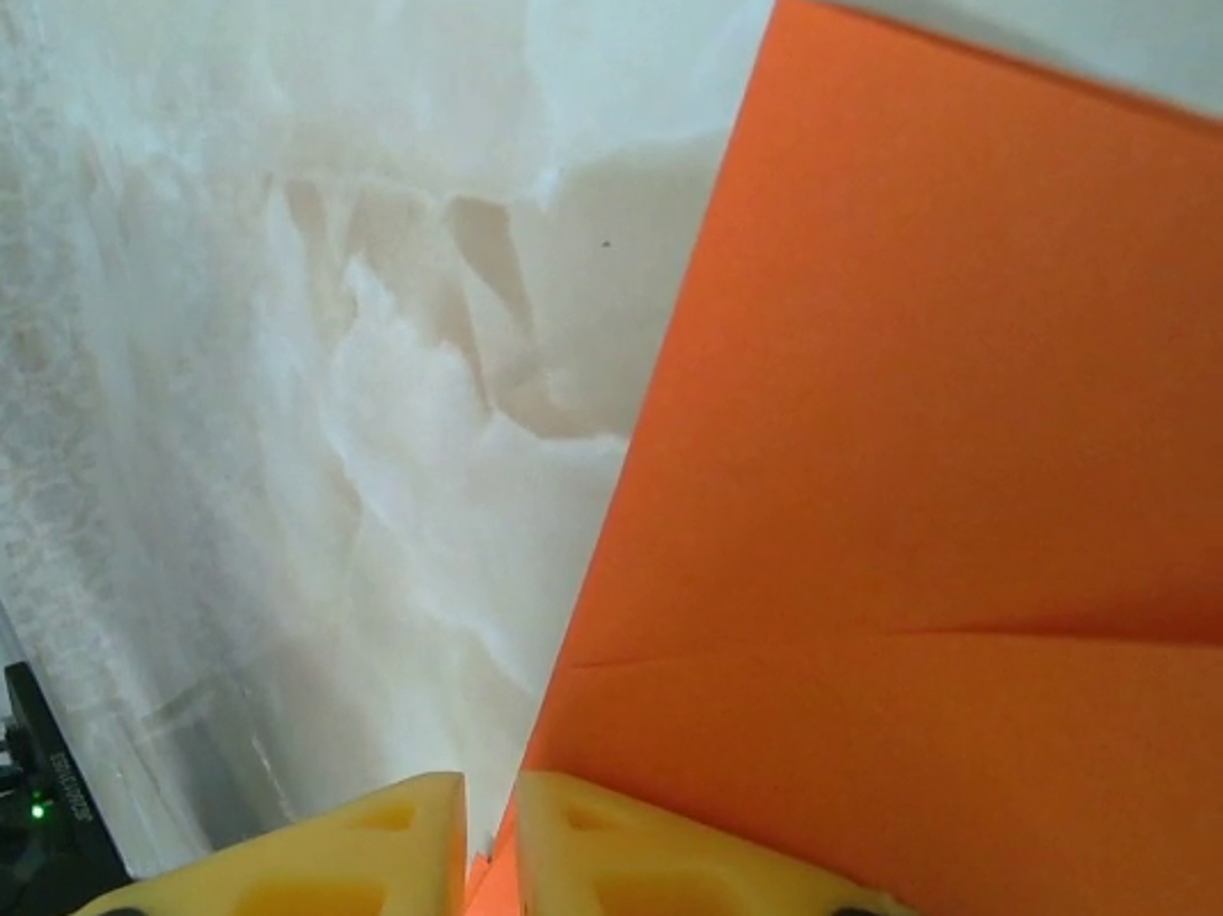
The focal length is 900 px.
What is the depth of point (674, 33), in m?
0.07
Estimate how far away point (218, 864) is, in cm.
7.0
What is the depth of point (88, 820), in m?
0.36
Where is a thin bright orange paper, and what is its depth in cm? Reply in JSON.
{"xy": [894, 635], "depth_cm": 6.0}
